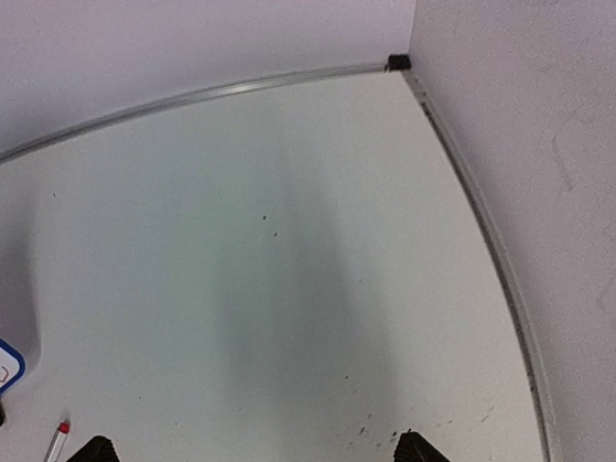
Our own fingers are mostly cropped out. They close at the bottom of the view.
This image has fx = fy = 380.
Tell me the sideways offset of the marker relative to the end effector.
Left by 7.1 inches.

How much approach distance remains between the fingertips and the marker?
5.3 inches.

